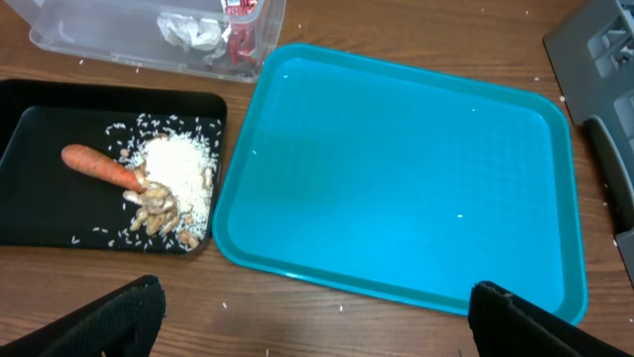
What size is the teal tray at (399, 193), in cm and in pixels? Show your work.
Physical size ≈ 40.8 cm
Edges: (236, 147), (578, 222)
Apparent size = sqrt((578 - 236)^2 + (222 - 147)^2) = 350 px
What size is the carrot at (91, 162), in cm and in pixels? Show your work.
Physical size ≈ 8.5 cm
Edges: (63, 151), (136, 180)
Apparent size = sqrt((136 - 63)^2 + (180 - 151)^2) = 79 px
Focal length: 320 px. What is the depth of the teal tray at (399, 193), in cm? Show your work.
Distance = focal length * physical size / apparent size = 320 * 40.8 / 350 = 37.3 cm
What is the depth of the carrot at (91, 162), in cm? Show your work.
Distance = focal length * physical size / apparent size = 320 * 8.5 / 79 = 34.4 cm
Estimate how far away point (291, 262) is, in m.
0.345
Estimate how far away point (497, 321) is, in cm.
8.2
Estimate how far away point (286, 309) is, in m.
0.331
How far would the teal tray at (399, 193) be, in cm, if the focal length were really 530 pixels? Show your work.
Distance = focal length * physical size / apparent size = 530 * 40.8 / 350 = 61.8 cm
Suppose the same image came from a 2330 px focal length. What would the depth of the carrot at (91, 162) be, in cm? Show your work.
Distance = focal length * physical size / apparent size = 2330 * 8.5 / 79 = 250.7 cm
